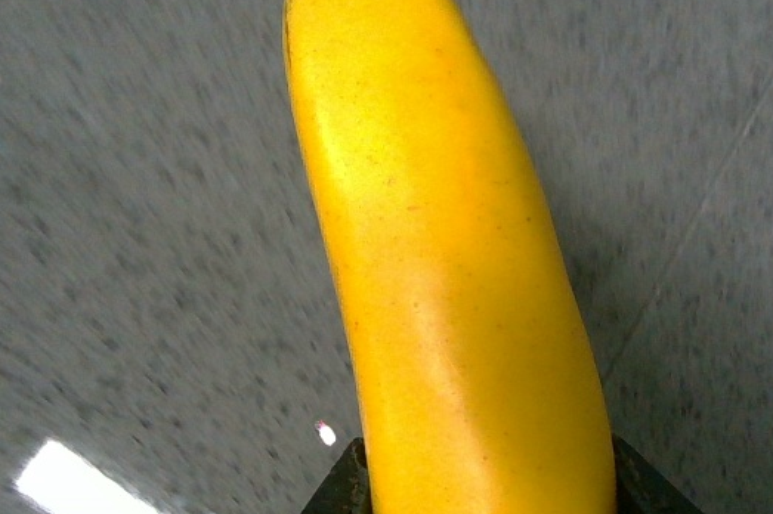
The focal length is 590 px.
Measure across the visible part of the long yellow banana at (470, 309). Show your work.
True span ≈ 3.2 cm
Endpoints: (346, 328), (571, 294)
Span in the image = √((571 - 346)² + (328 - 294)²) = 228 px
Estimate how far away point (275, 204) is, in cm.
16.0
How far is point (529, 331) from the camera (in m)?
0.077
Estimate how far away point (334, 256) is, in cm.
8.5
